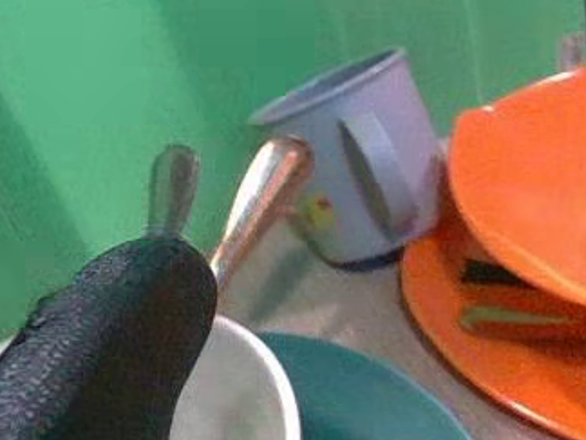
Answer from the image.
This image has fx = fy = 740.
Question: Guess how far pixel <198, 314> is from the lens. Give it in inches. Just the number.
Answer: 3.8

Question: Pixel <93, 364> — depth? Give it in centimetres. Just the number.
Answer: 7.1

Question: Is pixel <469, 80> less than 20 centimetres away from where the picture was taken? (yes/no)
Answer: no

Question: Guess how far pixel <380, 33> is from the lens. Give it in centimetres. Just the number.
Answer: 40.4

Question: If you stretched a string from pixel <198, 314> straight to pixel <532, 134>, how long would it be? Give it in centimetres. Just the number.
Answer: 27.7

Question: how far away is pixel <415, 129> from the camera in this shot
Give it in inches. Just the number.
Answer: 13.4

